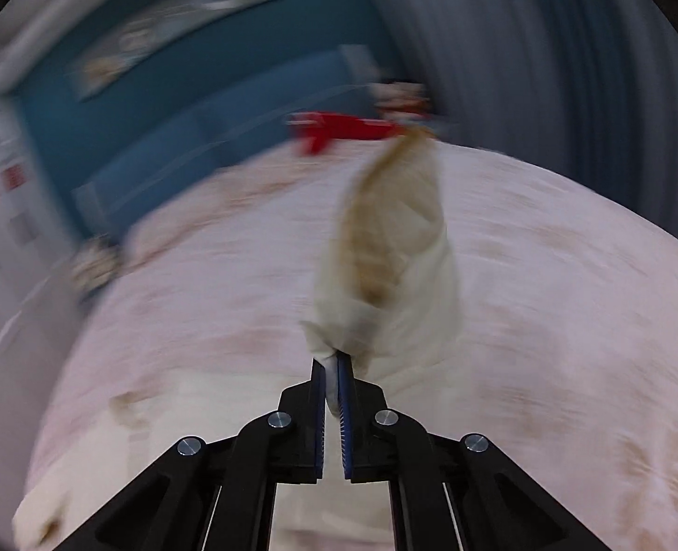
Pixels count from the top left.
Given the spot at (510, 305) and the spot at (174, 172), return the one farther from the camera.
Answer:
the spot at (174, 172)
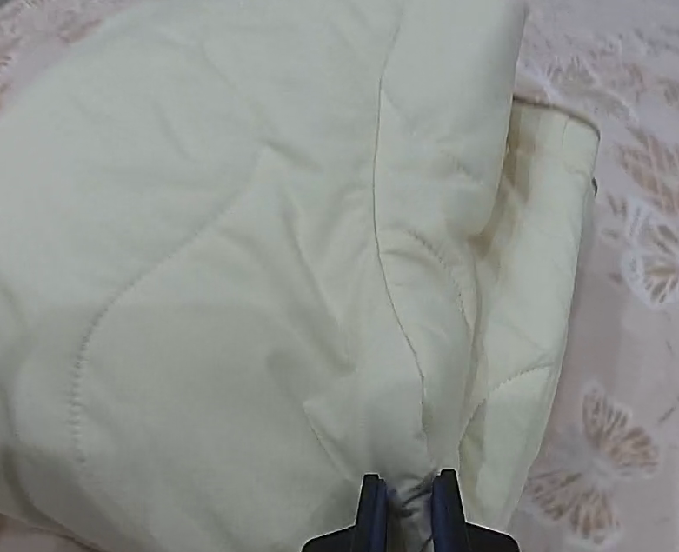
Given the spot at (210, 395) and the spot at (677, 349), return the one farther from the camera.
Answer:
the spot at (677, 349)
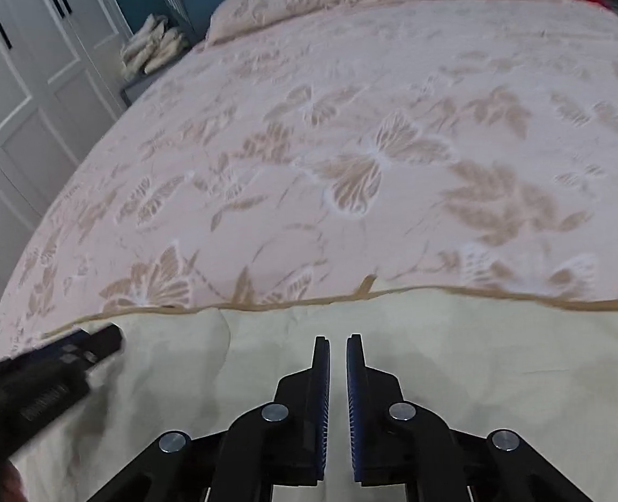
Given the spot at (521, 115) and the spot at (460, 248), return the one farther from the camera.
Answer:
the spot at (521, 115)
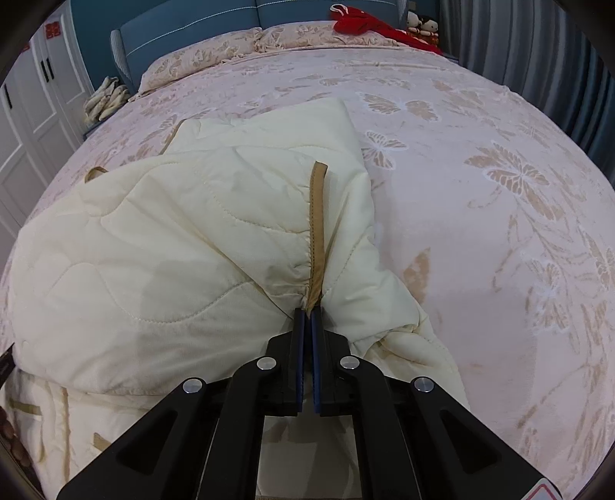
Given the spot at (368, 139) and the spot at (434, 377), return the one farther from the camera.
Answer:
the spot at (368, 139)
